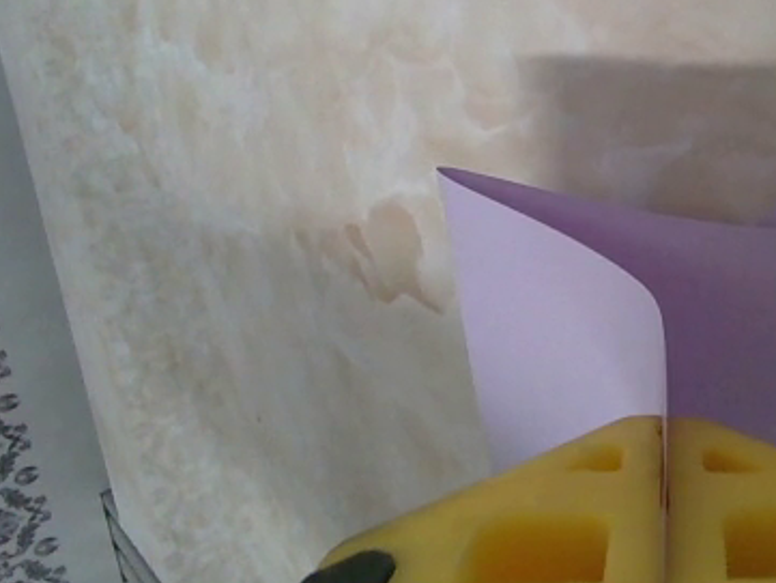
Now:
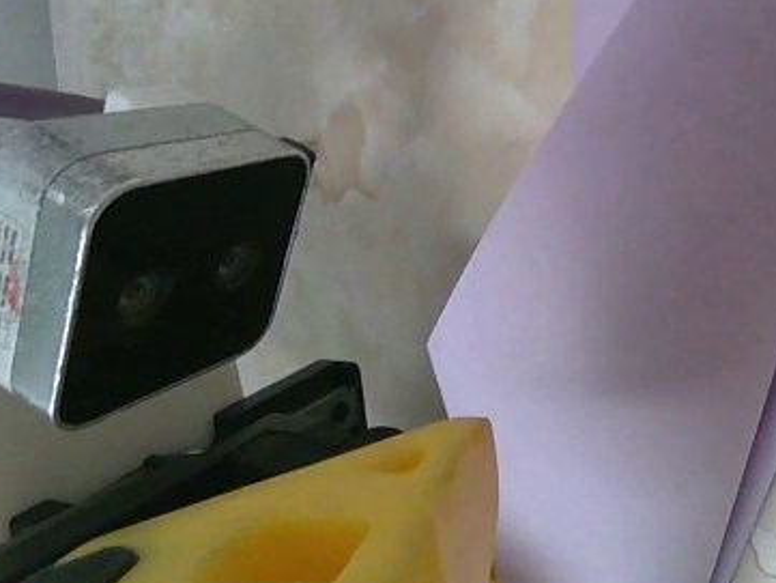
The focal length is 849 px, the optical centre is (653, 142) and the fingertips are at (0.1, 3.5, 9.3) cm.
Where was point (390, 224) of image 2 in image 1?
[460, 348]
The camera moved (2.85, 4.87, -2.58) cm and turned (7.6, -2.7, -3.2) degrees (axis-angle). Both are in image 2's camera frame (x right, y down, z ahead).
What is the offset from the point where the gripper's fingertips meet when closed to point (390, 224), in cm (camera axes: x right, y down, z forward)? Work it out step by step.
In image 1: (460, 348)
Lens distortion: small
With the camera's turn undone = (460, 348) rotated by (-7.6, 2.7, 3.2) degrees = (480, 459)
Disparity in y = 459 - 224 = 235 px
Pixels from centre = 459 - 142 = 317 px
Depth = (focal length · move down - pixels from centre · move ahead) / disparity = (849 · 4.87 - 317 · (-2.58)) / 235 = (4134.63 - (-817.86)) / 235 = 4952.49 / 235 = 21.1 cm
Right of the camera = (x - centre x) · depth / focal length = (390 - 653) · 21.1 / 849 = -6.5 cm
Down from the camera = (y - centre y) · depth / focal length = (224 - 142) · 21.1 / 849 = 2.0 cm
From the fingertips = (right, down, depth) - fingertips = (-6.5, 2.0, 21.1) - (0.1, 3.5, 9.3) = (-6.6, -1.5, 11.8) cm
If I closed now, would that point be between the fingertips? no
